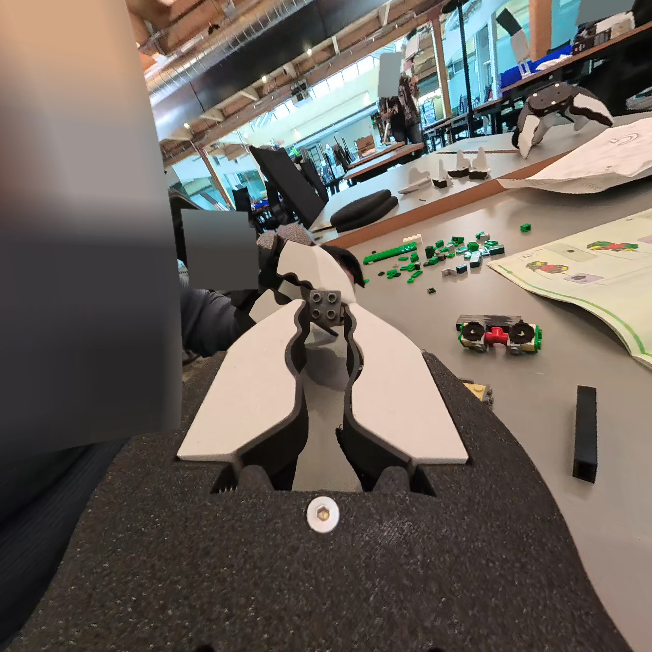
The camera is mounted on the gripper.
**Can you see whether the grey table seen at (549, 441) or the point at (170, 131) is farther from the camera? Reply in plain English.**
Ranking the grey table seen at (549, 441) and the point at (170, 131) by depth, the farther comes out as the point at (170, 131).

**Give me the range from the camera to the point at (215, 71). Reply in plain English.**
The camera sees the point at (215, 71) at a depth of 163 in.

**Depth of the point at (620, 155) minus depth of the point at (363, 335)? Reply in plain English.**
The depth gap between the point at (363, 335) and the farther point at (620, 155) is 9 in.

**the depth at the open instruction booklet seen at (582, 278)? Reply in plain English.**
Along the camera's viewing axis, the open instruction booklet seen at (582, 278) is 10 in out.

**Estimate the distance from the camera to the long black brick seen at (585, 434). Reply in plain English.**
The distance from the camera to the long black brick seen at (585, 434) is 5 in.

